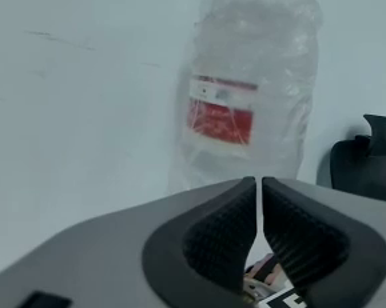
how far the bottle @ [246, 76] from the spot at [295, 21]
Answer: about 0.114 m
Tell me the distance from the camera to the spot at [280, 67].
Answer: about 0.245 m
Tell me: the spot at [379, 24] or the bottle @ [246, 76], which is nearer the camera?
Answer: the bottle @ [246, 76]
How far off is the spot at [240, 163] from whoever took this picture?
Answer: about 0.307 m
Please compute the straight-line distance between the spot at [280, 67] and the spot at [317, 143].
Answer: about 0.496 m
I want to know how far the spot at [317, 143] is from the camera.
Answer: about 0.625 m
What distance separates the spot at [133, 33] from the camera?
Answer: about 0.407 m
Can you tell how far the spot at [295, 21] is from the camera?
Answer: about 0.218 m
